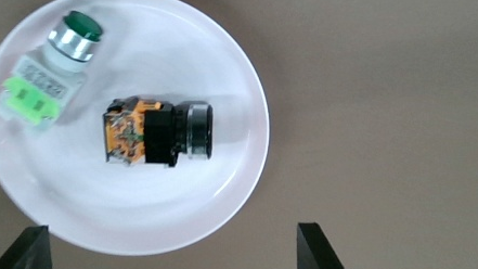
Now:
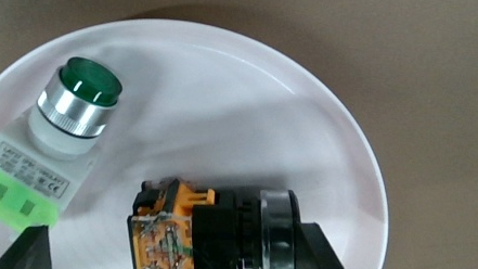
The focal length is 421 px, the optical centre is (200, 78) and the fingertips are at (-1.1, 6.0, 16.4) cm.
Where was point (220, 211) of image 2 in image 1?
[162, 112]
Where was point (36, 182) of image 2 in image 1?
[46, 88]
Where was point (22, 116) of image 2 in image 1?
[37, 47]
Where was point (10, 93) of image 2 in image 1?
[30, 33]
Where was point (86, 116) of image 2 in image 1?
[80, 46]
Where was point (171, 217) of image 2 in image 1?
[131, 114]
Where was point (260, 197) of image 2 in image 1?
[189, 108]
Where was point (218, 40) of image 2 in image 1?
[169, 5]
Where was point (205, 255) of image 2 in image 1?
[151, 139]
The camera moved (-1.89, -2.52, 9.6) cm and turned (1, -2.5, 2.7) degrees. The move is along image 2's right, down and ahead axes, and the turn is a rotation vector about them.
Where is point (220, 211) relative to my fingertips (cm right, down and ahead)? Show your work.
Same point in image 1: (162, 112)
Lens distortion: small
With the camera's turn undone = (162, 112) rotated by (-1, 2.5, -2.7) degrees = (182, 121)
Shift in y = 121 - 211 = -90 px
Pixels from centre = 121 - 78 = 43 px
Depth = (focal length * move down - pixels from centre * move ahead) / shift = (421 * (-2.52) - 43 * 9.6) / (-90) = (-1060.92 - 412.8) / (-90) = -1473.72 / (-90) = 16.4 cm
Right of the camera = (x - centre x) * depth / focal length = (220 - 200) * 16.4 / 421 = 0.8 cm
Down from the camera = (y - centre y) * depth / focal length = (211 - 78) * 16.4 / 421 = 5.2 cm
Offset = (right, down, depth) - fingertips = (0.8, 5.2, 16.4) - (-1.1, 6.0, 16.4) = (1.9, -0.8, 0.0) cm
Between the fingers? yes
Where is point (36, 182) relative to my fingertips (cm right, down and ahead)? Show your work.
Same point in image 1: (46, 88)
Lens distortion: small
With the camera's turn undone = (46, 88) rotated by (-1, 2.5, -2.7) degrees = (67, 102)
Shift in y = 102 - 182 = -80 px
Pixels from centre = 102 - 78 = 24 px
Depth = (focal length * move down - pixels from centre * move ahead) / shift = (421 * (-2.52) - 24 * 9.6) / (-80) = (-1060.92 - 230.4) / (-80) = -1291.32 / (-80) = 16.1 cm
Right of the camera = (x - centre x) * depth / focal length = (36 - 200) * 16.1 / 421 = -6.3 cm
Down from the camera = (y - centre y) * depth / focal length = (182 - 78) * 16.1 / 421 = 4.0 cm
Offset = (right, down, depth) - fingertips = (-6.3, 4.0, 16.1) - (-1.1, 6.0, 16.4) = (-5.2, -2.0, -0.3) cm
Between the fingers? no
